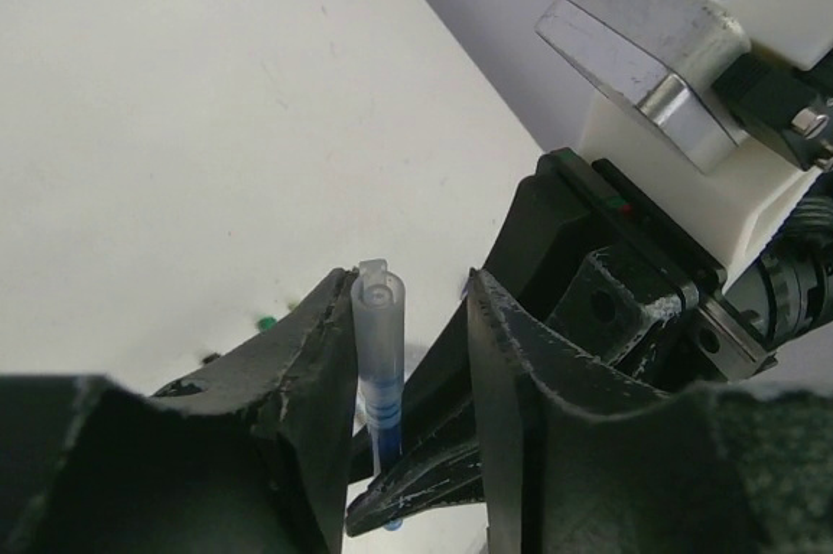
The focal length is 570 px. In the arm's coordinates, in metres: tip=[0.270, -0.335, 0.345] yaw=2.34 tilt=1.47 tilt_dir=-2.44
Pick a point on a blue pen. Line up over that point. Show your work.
Blue pen: pixel (378, 293)
Where the gripper would land: (173, 456)
Error right in the image ≈ -0.016 m (as if seen from straight overhead; perspective puts the point's pixel right of the landing spot)
Error up in the image ≈ -0.012 m (as if seen from straight overhead; perspective puts the point's pixel above the landing spot)
Image right, in the arm's axes = (cos(yaw), sin(yaw)) = (cos(2.34), sin(2.34)) = (-0.696, 0.718)
Image up, in the arm's axes = (-sin(yaw), cos(yaw)) = (-0.718, -0.696)
Move = error right × image right + error up × image up = -0.016 × (-0.696, 0.718) + (-0.012) × (-0.718, -0.696) = (0.020, -0.003) m
Goal = tip + move = (0.270, -0.335) + (0.020, -0.003) = (0.290, -0.338) m
Length of the move = √(0.020² + (-0.003)²) = 0.02022 m
Lined up to begin with (within 0.02 m)? 0.02022 ≥ 0.02, so no
